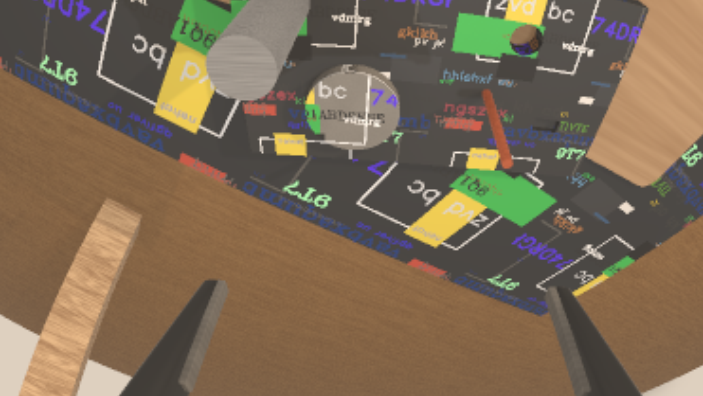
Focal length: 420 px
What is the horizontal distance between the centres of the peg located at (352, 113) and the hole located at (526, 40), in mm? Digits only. 91
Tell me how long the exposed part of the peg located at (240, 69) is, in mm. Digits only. 61
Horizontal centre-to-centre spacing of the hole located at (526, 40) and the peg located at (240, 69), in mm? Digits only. 112
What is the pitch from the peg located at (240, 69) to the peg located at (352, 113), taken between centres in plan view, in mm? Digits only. 63
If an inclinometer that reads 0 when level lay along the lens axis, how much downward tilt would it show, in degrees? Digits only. 43
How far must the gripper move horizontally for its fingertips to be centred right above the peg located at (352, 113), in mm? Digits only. 33
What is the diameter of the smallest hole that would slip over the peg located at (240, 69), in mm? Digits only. 25
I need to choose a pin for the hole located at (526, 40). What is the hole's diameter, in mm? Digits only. 16
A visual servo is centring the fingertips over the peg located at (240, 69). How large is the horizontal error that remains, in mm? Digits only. 56
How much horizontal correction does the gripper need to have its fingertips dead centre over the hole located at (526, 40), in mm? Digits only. 64
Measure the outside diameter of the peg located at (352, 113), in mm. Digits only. 47
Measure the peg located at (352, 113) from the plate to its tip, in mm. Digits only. 8
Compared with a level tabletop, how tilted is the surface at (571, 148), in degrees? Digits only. 0
